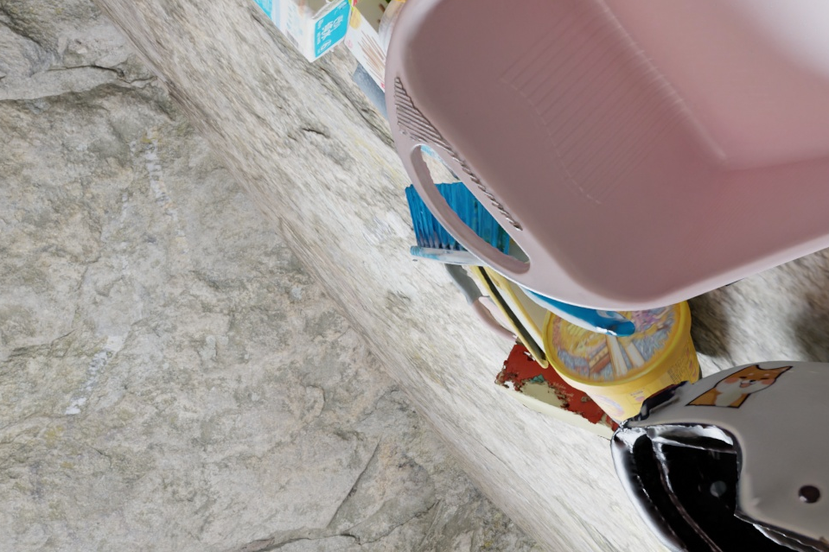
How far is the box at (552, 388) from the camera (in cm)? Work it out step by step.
Edge pixels: (504, 361), (609, 439)
Real span: about 14.3 cm
Apparent span = sqrt((609 - 504)^2 + (439 - 361)^2) = 131 px
Focal length: about 790 px
Distance = focal length * real span / apparent span = 790 * 14.3 / 131 = 86.2 cm
